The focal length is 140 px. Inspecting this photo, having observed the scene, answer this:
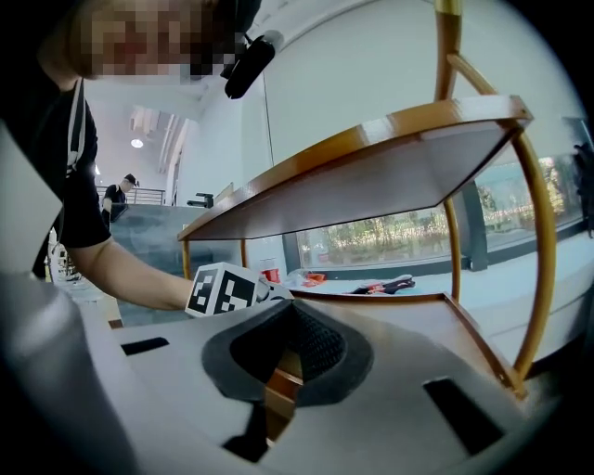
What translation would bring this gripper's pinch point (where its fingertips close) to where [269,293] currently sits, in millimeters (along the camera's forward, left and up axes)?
(111, 36, -47)

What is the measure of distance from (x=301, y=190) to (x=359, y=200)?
0.331 feet

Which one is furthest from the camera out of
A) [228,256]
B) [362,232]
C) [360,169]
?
[362,232]

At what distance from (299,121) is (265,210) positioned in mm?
859

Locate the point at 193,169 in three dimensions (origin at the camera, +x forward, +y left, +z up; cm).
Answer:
(138.2, 123.2, 76.9)

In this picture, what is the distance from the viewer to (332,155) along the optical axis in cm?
9.0

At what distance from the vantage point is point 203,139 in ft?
4.119

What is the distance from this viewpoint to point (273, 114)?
0.867 meters

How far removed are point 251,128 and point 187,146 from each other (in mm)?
2202

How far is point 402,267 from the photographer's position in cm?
51.4

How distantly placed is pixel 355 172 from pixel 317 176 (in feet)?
0.108

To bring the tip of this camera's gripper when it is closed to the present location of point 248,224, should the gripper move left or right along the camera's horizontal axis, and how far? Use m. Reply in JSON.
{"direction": "left", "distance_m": 0.090}

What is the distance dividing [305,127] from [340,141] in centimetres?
84.3

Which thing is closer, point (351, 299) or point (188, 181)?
point (351, 299)

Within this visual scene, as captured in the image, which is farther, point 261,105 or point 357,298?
point 261,105

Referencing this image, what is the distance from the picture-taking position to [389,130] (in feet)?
0.215

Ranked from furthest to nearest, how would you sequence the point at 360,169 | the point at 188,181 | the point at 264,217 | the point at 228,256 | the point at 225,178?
the point at 188,181, the point at 225,178, the point at 228,256, the point at 264,217, the point at 360,169

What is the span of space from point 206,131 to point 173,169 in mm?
4137

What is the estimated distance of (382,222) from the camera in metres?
0.630

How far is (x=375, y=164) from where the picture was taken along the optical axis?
0.314ft

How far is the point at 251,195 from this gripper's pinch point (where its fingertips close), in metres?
0.107

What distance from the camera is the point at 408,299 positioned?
0.262m

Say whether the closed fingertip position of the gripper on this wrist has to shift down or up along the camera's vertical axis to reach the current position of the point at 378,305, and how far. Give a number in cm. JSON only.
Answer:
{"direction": "down", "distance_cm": 12.4}

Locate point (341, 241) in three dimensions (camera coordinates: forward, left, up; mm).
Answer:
(758, -252, -48)

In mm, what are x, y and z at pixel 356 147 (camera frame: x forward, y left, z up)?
(79, -40, 57)

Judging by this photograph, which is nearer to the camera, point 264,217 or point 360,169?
point 360,169

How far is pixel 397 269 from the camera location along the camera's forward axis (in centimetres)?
52.5
